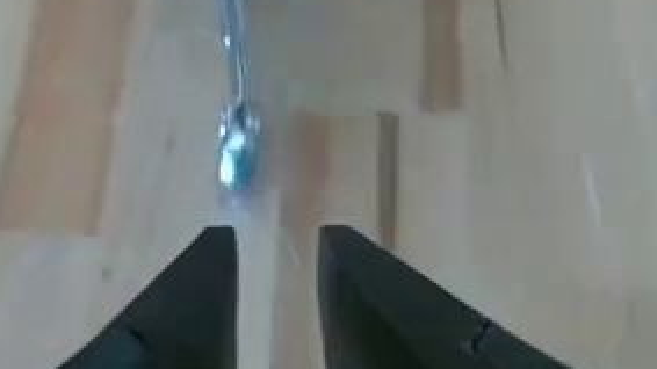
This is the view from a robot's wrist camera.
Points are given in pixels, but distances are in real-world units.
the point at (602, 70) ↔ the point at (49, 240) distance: 0.140 meters.
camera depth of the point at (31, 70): 0.197 meters.
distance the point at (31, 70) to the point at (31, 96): 0.008 meters.
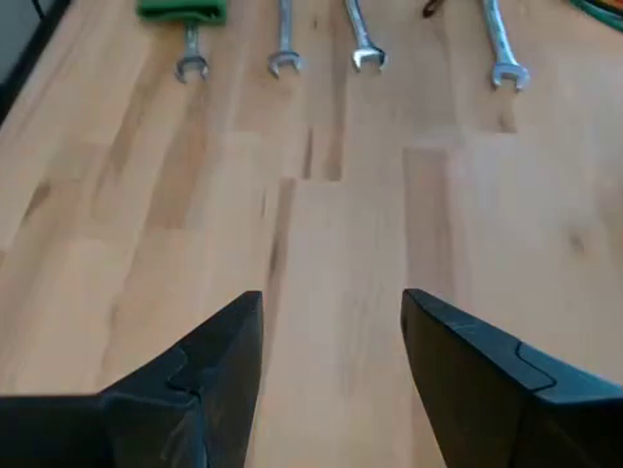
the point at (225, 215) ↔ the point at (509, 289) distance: 0.190 meters.
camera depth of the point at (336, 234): 0.281 meters.
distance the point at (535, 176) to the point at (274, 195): 0.187 meters.
